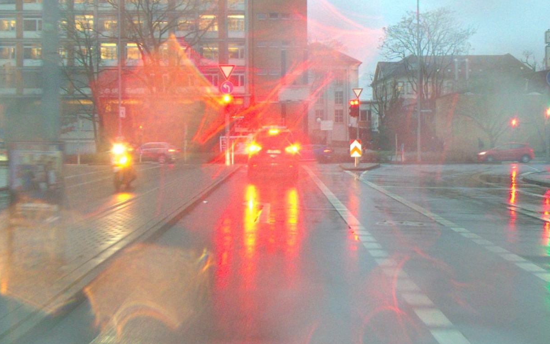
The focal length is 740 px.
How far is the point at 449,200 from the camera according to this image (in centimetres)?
3394

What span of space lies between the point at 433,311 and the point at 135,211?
7.74 m

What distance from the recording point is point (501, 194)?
27533 millimetres

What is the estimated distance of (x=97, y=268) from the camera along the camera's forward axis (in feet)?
25.4

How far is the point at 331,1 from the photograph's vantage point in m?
37.1

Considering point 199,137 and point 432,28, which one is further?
point 199,137

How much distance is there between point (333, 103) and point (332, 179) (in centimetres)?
342

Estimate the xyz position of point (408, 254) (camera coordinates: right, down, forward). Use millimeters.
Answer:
(6186, 3631, 34116)

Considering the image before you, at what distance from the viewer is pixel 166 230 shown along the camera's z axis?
1157cm

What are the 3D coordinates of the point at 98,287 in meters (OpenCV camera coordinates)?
(-1.72, 1.07, 7.31)

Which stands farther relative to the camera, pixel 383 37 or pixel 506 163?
pixel 383 37

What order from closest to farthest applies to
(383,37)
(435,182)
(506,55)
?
(506,55)
(435,182)
(383,37)

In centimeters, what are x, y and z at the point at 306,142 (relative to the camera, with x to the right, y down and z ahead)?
(151, -136, 3491)

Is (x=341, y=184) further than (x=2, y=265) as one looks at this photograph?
Yes

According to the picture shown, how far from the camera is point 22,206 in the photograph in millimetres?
7958

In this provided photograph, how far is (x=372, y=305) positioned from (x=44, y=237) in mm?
27510

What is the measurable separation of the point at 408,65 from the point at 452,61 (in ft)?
21.2

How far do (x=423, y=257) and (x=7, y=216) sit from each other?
28.1 meters

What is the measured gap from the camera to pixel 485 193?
90.8 ft

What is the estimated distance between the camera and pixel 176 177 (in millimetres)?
34761

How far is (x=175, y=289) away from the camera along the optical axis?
754cm

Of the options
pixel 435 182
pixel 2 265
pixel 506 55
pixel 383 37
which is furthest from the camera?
pixel 383 37

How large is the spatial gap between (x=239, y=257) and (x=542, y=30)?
16712mm
